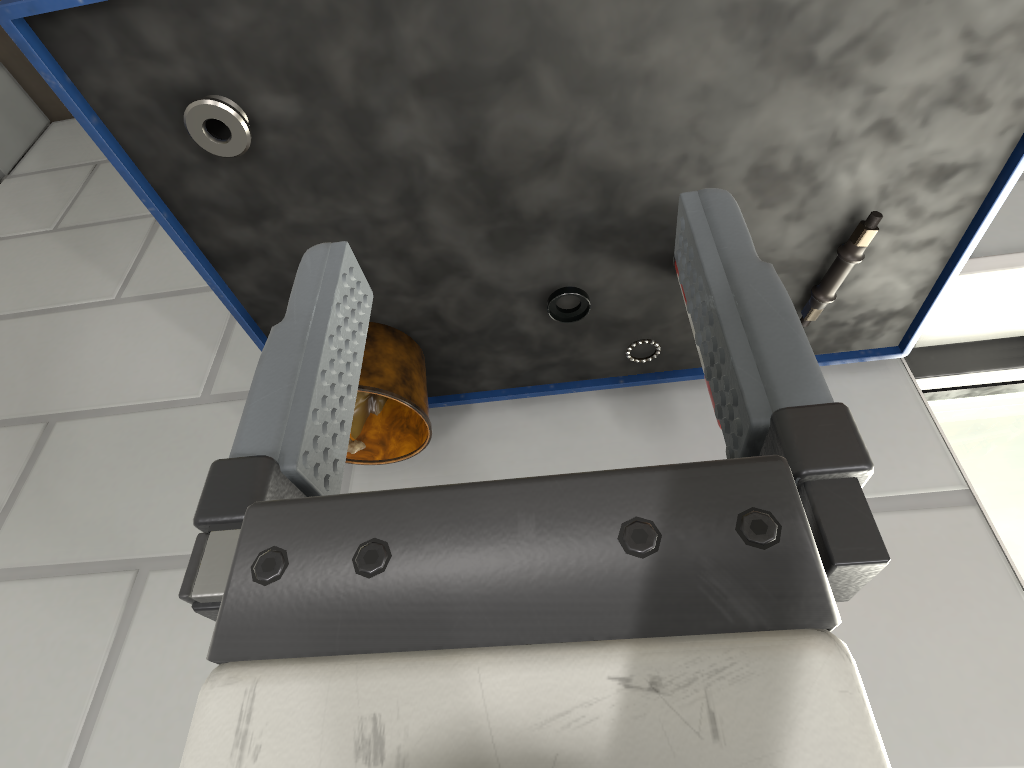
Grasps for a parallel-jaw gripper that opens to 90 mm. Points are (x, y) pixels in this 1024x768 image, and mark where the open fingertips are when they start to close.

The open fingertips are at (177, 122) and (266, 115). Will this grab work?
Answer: Yes

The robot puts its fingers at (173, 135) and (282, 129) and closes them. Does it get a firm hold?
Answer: Yes

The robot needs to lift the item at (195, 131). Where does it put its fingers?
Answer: [[173, 90], [267, 148]]

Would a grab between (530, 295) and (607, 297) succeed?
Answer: Yes

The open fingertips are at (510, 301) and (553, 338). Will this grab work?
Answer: No

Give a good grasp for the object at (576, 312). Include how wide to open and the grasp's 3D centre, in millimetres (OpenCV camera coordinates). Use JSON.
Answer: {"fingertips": [[557, 331], [583, 269]], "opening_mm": 87, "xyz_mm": [56, -80, 565]}

